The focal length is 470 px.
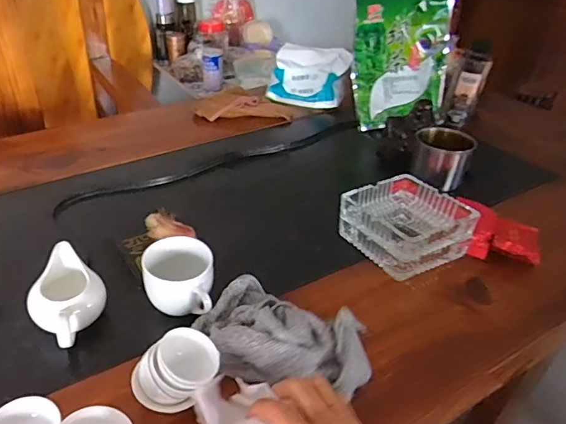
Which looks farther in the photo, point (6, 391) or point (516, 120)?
point (516, 120)

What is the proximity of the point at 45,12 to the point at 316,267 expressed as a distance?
4.391ft

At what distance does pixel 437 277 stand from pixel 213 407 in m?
0.355

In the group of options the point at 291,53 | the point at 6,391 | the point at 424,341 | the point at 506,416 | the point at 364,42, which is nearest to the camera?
the point at 6,391

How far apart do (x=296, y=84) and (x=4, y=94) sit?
35.63 inches

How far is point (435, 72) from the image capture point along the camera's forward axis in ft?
3.078

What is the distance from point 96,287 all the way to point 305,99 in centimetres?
66.6

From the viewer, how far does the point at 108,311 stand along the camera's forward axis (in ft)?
1.690

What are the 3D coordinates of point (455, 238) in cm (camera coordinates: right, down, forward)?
(20.4, 3.2, 59.6)

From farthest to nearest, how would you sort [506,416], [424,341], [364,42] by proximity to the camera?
1. [506,416]
2. [364,42]
3. [424,341]

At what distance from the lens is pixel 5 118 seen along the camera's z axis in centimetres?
133.3

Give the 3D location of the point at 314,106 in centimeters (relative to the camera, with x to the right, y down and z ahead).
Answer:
(6.3, -22.2, 101.1)

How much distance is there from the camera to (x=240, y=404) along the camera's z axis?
0.414m

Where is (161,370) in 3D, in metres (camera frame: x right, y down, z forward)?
(-0.103, 0.133, 0.380)

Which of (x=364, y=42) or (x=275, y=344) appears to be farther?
(x=364, y=42)

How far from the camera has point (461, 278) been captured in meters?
0.616

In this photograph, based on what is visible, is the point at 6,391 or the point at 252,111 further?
the point at 252,111

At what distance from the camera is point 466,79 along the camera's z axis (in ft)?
2.891

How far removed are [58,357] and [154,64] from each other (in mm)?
1454

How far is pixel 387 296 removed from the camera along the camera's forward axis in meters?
0.576

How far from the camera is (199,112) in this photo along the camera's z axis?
93.8cm

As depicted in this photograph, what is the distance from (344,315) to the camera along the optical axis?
0.492 metres

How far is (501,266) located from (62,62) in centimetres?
148.3
